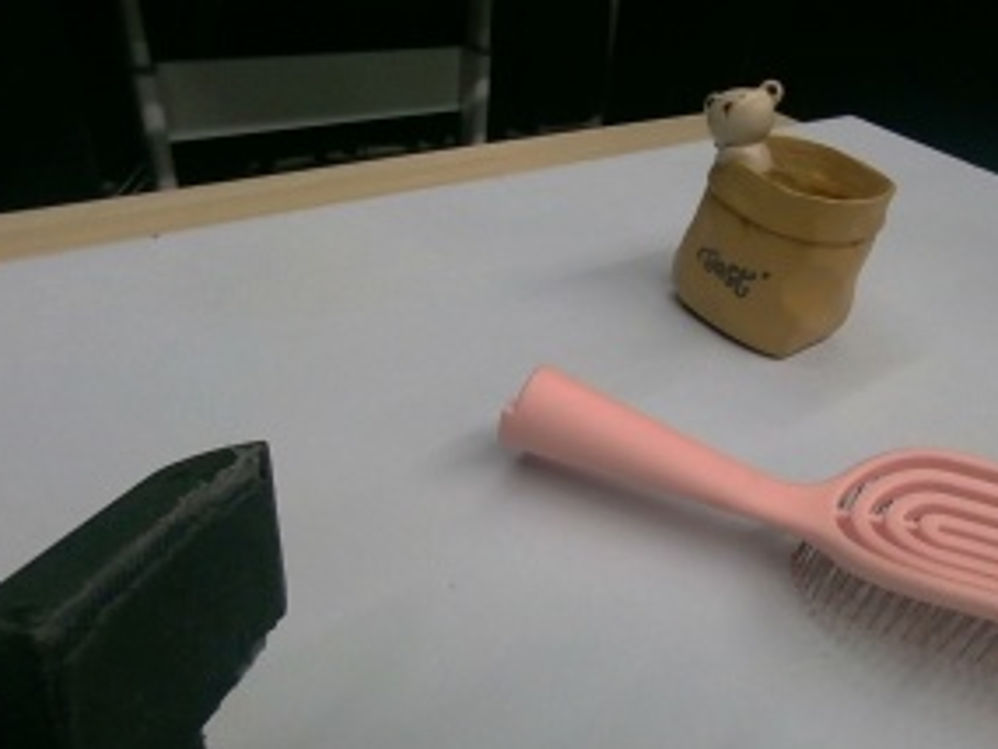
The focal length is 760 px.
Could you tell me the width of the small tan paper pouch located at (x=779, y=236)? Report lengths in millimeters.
76 mm
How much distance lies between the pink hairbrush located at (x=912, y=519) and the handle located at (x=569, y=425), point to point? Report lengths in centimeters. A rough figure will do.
11 cm
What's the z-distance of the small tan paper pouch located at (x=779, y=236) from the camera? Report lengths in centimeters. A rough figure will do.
32 cm
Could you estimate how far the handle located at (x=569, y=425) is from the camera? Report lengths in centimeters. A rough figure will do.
25 cm
